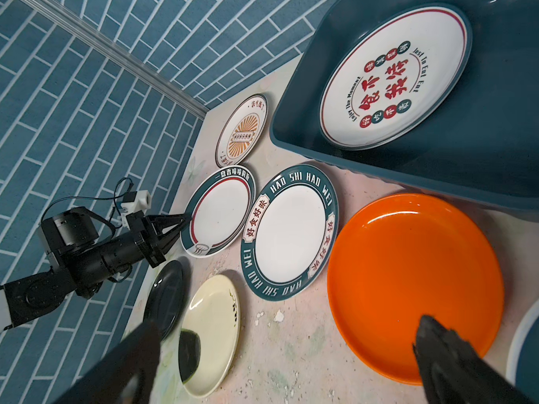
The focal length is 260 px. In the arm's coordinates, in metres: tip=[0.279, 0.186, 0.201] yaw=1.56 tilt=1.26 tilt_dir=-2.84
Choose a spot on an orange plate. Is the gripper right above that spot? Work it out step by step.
Orange plate: pixel (413, 262)
Going straight down, the gripper lands at: (453, 366)
Offset right in the picture ≈ -0.004 m
Offset up in the picture ≈ 0.076 m
Picture right, in the arm's axes = (cos(yaw), sin(yaw)) = (cos(1.56), sin(1.56)) = (0.011, 1.000)
Picture up, in the arm's axes = (-sin(yaw), cos(yaw)) = (-1.000, 0.011)
Move = offset right × picture right + offset up × picture up = -0.004 × (0.011, 1.000) + 0.076 × (-1.000, 0.011) = (-0.076, -0.003) m
New position = tip + move = (0.279, 0.186) + (-0.076, -0.003) = (0.203, 0.183) m
Distance to move = √((-0.076)² + (-0.003)²) = 0.076 m
Lined up (within 0.02 m)? 0.076 ≥ 0.02, so no
